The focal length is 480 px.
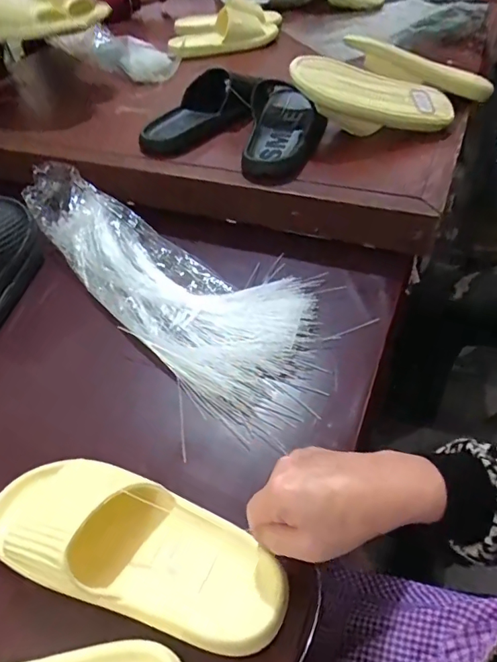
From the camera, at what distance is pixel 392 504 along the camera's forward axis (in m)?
0.32

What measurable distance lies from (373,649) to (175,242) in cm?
55.5

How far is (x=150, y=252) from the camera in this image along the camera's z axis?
25.66 inches

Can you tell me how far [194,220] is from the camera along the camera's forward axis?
76.1cm

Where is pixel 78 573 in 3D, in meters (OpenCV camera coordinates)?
(-0.125, 0.178, 0.350)

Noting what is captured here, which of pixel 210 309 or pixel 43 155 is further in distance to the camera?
pixel 43 155

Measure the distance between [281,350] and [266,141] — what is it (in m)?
0.34

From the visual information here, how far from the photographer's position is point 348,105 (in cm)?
68.8

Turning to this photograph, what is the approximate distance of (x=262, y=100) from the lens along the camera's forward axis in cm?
77.5

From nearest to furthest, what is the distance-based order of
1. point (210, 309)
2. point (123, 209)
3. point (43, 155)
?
point (210, 309) < point (123, 209) < point (43, 155)

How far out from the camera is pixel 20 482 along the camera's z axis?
0.44m

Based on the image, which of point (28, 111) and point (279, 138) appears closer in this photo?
point (279, 138)

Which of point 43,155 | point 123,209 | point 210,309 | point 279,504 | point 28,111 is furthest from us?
point 28,111

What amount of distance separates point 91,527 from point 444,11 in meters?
1.21

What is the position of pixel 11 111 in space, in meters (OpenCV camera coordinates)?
(-0.537, -0.498, 1.080)

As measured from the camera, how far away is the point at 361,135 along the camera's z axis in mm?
722

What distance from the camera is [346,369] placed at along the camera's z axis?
52.6 cm

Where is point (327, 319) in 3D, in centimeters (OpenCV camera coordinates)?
(9.4, -1.3, 57.0)

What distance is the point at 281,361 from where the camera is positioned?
0.53 m

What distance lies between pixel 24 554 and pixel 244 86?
0.70 m

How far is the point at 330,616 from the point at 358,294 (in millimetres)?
385

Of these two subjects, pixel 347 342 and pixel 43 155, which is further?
pixel 43 155

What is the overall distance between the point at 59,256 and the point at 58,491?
0.36 meters
